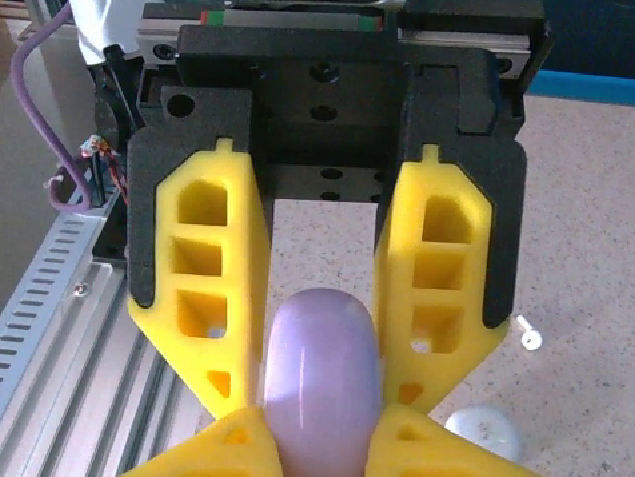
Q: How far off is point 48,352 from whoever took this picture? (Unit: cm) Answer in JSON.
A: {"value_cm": 38.3}
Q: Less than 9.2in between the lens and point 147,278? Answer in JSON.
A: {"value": true}
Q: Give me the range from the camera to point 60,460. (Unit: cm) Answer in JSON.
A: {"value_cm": 33.3}
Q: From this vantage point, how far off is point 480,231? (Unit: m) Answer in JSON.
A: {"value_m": 0.109}
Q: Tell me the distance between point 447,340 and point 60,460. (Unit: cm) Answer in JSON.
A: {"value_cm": 31.9}
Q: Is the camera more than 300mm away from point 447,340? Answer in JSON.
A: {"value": false}
